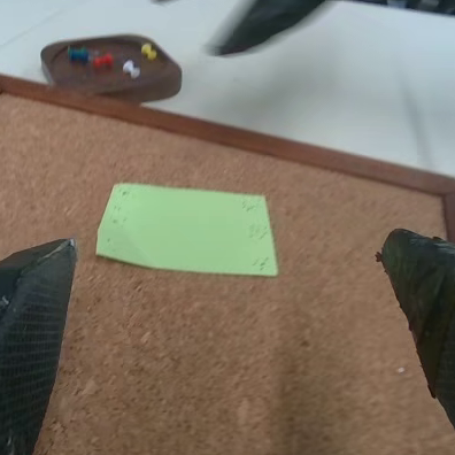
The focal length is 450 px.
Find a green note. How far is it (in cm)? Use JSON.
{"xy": [167, 228], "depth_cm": 20.1}
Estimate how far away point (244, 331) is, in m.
0.164
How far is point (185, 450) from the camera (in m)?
0.131
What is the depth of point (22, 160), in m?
0.231
